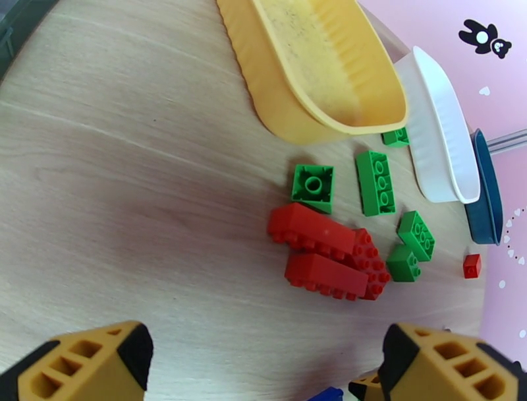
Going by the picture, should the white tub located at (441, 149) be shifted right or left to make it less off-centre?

Left.

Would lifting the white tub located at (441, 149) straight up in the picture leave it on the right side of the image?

Yes.

